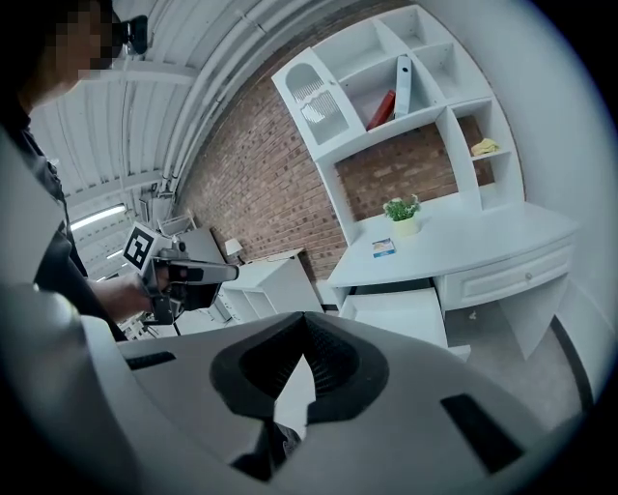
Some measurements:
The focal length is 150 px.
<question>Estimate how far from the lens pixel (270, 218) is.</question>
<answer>About 1457 mm.</answer>
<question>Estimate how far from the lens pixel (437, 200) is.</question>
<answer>About 672 mm.</answer>
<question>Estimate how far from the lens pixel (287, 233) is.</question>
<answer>About 1430 mm.</answer>
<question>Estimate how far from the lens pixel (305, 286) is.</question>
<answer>About 1293 mm.</answer>
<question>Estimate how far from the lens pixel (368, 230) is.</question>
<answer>About 940 mm.</answer>
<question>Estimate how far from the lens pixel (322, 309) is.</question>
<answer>About 1420 mm.</answer>
